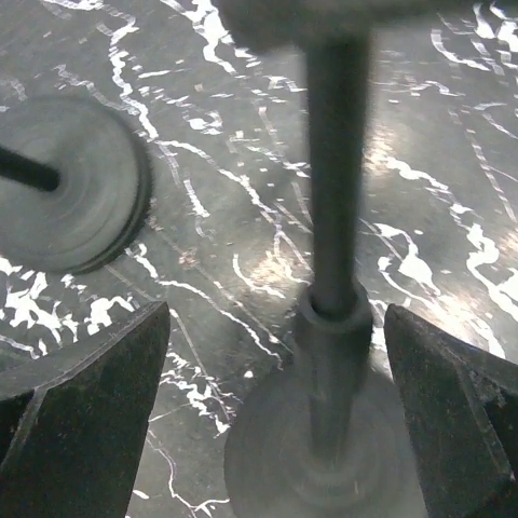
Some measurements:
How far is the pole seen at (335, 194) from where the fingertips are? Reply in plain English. Distance from the fingertips to the pole seen at (335, 194): 7.8 centimeters.
